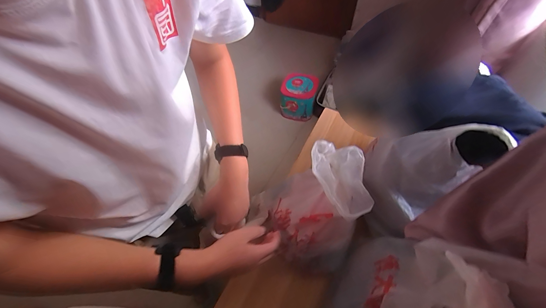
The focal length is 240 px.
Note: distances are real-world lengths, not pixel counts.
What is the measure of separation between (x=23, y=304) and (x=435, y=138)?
183.6cm

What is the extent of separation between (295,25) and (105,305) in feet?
7.929

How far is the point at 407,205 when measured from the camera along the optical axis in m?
0.551

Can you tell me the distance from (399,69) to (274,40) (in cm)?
115.7

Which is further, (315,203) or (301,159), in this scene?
(301,159)

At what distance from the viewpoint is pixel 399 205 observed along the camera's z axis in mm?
563

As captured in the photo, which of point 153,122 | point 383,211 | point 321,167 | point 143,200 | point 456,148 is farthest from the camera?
point 383,211

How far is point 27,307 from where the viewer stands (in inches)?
46.59

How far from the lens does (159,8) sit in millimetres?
245

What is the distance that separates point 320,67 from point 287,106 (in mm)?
484

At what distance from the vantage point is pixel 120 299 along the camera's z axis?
1.207 metres

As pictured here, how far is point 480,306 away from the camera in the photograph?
32.3 cm

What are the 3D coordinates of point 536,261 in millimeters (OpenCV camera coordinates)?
(351, 143, 325)

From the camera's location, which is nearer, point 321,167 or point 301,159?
point 321,167

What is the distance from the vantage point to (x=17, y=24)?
16.1 cm

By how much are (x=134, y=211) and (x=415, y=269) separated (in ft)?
1.582

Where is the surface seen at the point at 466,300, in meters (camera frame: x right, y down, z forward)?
(0.267, 0.201, 0.336)

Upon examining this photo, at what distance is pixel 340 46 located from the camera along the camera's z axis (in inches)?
73.07

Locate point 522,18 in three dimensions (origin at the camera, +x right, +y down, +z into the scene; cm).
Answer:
(71.7, -38.8, 70.1)

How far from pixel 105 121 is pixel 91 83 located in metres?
0.041

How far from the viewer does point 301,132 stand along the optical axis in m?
1.698

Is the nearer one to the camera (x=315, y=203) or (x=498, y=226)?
(x=498, y=226)

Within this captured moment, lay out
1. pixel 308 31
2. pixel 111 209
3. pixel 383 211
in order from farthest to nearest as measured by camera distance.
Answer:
1. pixel 308 31
2. pixel 383 211
3. pixel 111 209
